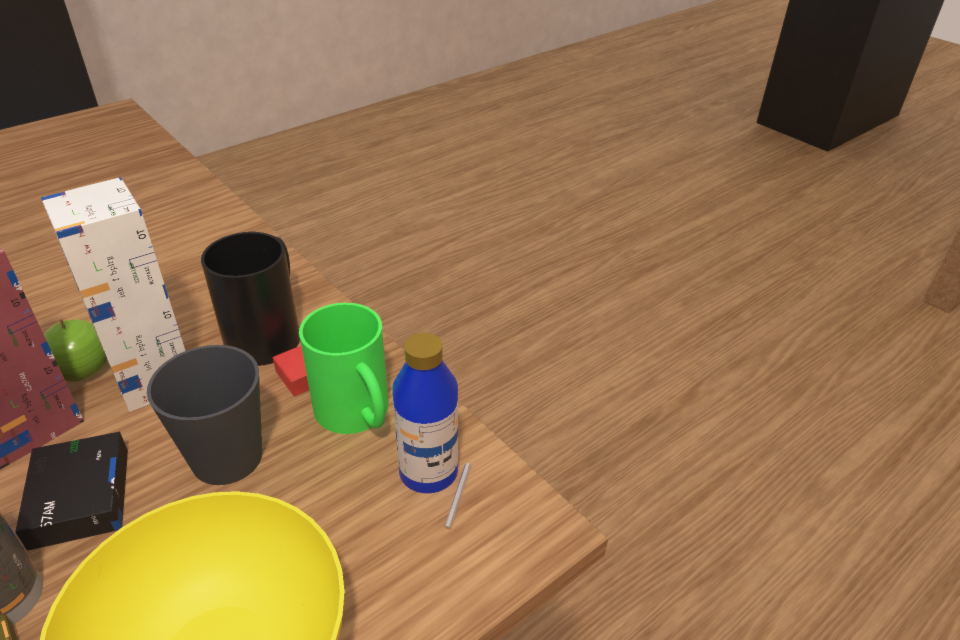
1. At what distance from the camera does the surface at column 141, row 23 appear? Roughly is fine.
2.5 m
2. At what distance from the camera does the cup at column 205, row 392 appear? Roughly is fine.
0.7 m
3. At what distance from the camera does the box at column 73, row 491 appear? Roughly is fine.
0.6 m
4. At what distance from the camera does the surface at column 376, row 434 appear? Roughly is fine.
0.7 m
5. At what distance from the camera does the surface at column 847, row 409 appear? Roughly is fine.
1.9 m
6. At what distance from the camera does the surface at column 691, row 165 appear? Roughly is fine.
2.9 m
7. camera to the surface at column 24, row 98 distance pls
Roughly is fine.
1.7 m
